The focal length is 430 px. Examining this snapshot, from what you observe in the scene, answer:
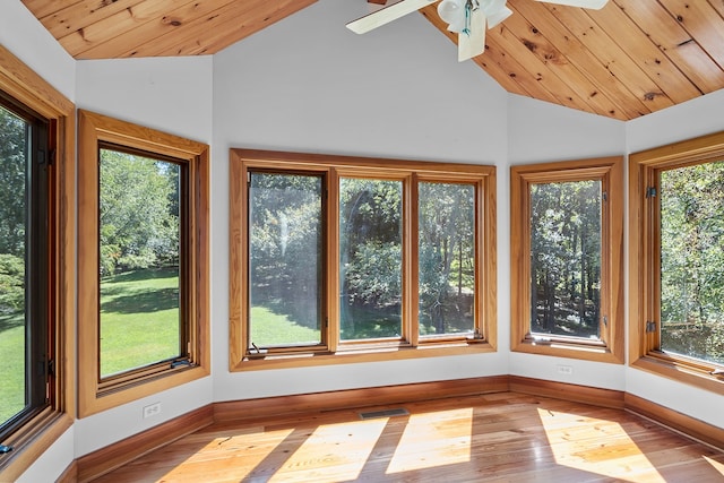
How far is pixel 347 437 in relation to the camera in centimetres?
290

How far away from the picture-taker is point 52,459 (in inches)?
81.4

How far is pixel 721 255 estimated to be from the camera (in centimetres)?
286

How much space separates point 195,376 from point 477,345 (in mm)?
2310

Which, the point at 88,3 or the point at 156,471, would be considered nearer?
the point at 88,3

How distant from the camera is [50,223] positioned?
2.16m

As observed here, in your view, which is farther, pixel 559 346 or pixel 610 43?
pixel 559 346

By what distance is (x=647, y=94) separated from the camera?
3.04 metres

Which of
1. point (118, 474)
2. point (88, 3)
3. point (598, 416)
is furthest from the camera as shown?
point (598, 416)

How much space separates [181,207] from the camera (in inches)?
117

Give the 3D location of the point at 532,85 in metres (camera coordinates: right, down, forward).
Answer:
(1.41, -1.30, 3.55)

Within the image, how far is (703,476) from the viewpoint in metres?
2.40

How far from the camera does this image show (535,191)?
376 centimetres

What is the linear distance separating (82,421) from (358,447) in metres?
1.60

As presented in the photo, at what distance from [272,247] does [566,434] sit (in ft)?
8.17

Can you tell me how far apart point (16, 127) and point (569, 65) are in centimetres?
339

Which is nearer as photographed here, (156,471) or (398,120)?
(156,471)

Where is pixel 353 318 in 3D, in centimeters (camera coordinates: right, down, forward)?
(-7, 64, 356)

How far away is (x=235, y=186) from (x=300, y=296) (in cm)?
99

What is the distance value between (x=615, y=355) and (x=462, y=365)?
3.97 feet

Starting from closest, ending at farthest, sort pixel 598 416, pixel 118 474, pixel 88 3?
pixel 88 3 < pixel 118 474 < pixel 598 416

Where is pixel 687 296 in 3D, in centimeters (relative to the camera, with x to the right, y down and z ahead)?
(233, 40, 307)

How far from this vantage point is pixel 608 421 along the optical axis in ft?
10.4
